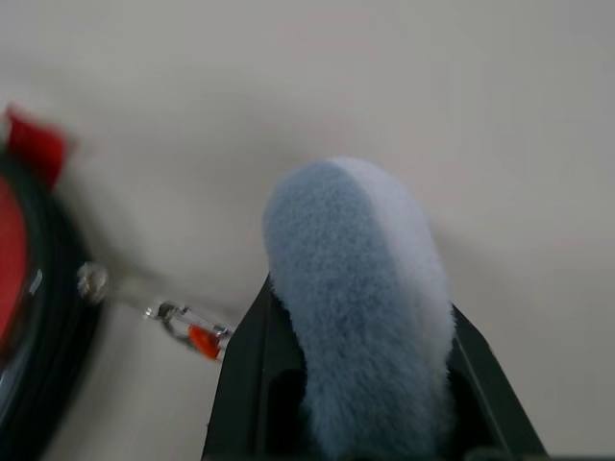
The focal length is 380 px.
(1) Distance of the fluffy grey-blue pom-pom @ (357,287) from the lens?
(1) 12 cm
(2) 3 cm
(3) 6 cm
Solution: 3
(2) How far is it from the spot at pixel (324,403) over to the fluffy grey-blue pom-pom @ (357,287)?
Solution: 2 cm
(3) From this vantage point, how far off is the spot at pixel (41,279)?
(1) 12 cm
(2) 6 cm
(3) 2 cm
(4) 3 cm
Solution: 1
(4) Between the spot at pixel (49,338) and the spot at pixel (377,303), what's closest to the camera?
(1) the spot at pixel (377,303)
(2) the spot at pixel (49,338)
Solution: 1
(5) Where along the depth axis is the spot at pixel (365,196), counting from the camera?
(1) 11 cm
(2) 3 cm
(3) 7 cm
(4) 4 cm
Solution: 3
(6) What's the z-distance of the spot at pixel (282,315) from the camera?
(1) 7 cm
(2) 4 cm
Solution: 1
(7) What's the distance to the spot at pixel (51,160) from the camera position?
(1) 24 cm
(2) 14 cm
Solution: 2
